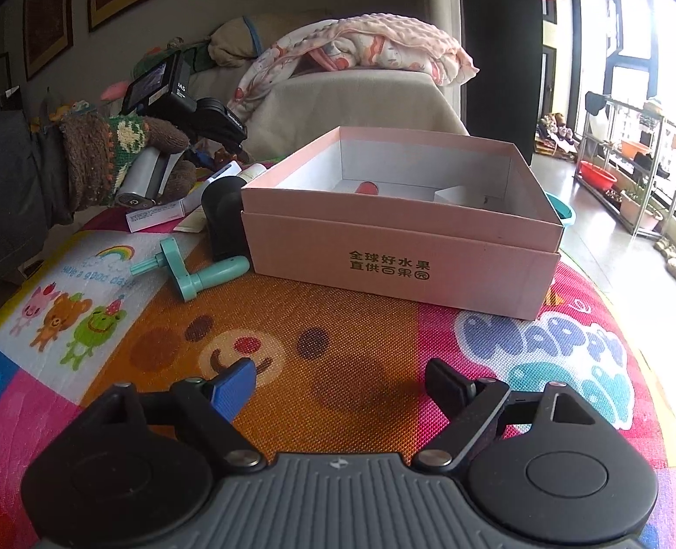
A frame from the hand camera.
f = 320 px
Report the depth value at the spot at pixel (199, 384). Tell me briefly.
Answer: 9.7 centimetres from the camera.
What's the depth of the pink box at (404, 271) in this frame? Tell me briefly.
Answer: Depth: 19.1 centimetres.
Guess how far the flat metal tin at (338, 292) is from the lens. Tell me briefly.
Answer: The camera can't see the flat metal tin from here.
